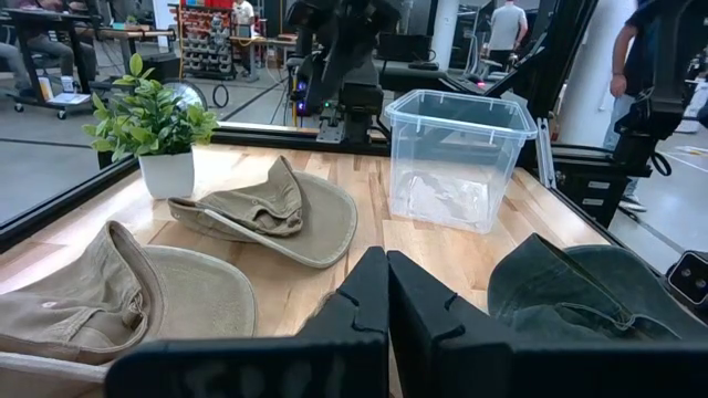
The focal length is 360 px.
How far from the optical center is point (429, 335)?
6.3cm

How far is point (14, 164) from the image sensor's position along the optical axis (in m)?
1.993

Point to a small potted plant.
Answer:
(149, 122)

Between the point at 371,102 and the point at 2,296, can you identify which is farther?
the point at 371,102

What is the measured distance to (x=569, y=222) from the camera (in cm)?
49.7

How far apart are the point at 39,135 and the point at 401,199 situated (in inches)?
113.52

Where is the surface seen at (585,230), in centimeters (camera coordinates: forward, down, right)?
(48.3, 3.8, 31.1)

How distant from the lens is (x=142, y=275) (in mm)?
294

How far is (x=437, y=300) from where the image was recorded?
0.072 meters

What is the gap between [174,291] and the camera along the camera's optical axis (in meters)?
0.302

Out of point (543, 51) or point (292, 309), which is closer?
point (292, 309)

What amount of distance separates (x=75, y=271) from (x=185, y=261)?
0.085 metres

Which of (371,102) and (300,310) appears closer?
(300,310)

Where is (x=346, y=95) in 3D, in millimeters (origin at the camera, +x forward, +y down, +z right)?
(695, -207, -20)

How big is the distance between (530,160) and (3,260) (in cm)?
76.4

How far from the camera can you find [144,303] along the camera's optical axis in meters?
0.282

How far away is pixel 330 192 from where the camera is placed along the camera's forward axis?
45.0cm

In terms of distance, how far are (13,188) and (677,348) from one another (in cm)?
249.1
